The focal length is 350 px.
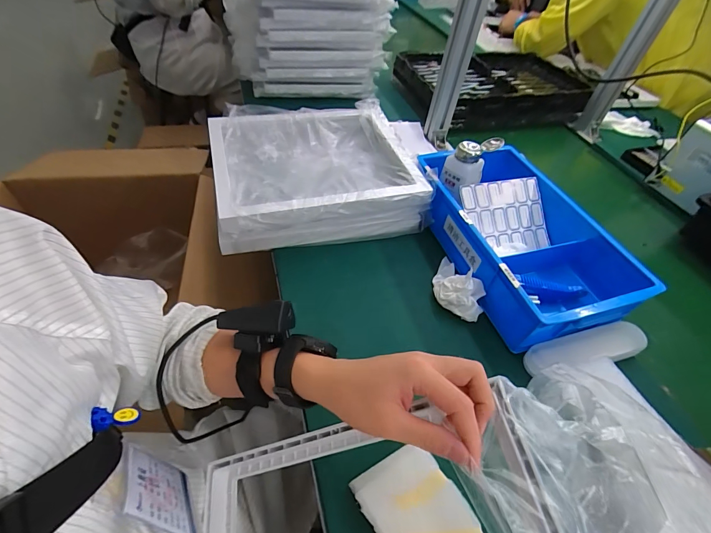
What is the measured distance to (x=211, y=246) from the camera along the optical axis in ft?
2.957

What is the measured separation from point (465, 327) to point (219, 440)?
0.387 metres

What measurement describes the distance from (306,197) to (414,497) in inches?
15.10

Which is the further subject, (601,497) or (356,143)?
(356,143)

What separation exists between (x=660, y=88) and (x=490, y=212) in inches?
36.36

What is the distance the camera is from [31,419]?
7.49 inches

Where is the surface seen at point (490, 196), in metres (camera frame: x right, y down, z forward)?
(0.217, -0.113, 0.561)

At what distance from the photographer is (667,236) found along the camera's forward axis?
67.6 centimetres

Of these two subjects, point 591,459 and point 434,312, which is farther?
point 434,312

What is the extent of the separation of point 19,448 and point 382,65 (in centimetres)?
90.2

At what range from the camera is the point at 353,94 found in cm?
87.5

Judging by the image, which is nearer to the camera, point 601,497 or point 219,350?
point 601,497

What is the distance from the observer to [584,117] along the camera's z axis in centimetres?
85.6

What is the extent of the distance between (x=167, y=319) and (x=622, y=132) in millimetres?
1095

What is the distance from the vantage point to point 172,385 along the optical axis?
1.170 ft

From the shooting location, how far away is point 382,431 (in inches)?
10.39

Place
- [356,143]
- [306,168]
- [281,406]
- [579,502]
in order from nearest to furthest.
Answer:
1. [579,502]
2. [281,406]
3. [306,168]
4. [356,143]

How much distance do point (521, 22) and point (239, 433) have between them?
146.3 cm

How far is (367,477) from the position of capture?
322mm

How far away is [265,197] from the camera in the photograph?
0.502 m

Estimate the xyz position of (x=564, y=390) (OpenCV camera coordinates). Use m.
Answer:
(0.187, 0.111, 0.311)

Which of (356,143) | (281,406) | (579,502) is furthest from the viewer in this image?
(356,143)

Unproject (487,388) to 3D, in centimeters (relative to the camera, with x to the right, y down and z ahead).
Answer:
(10.3, 9.6, 27.1)
